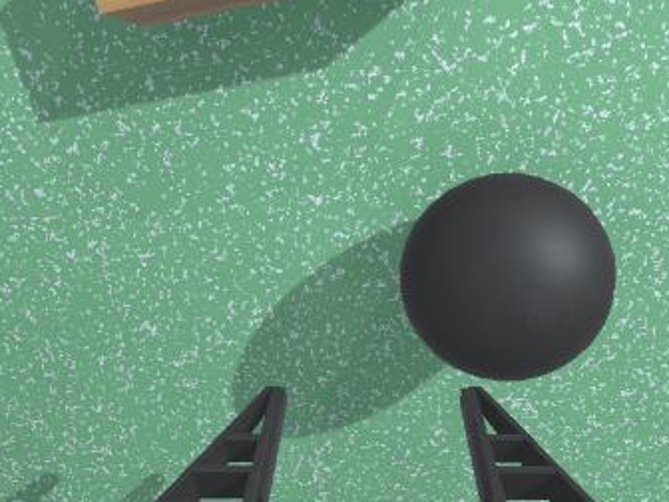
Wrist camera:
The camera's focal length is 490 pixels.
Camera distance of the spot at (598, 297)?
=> Roughly 12.8 cm from the viewpoint.
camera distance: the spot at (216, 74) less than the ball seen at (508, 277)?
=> no
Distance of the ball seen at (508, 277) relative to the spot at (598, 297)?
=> 2.7 cm or so.
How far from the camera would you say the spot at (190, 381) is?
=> Roughly 21.4 cm from the viewpoint.
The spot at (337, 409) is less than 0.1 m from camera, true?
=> no
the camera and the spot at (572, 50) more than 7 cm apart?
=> yes
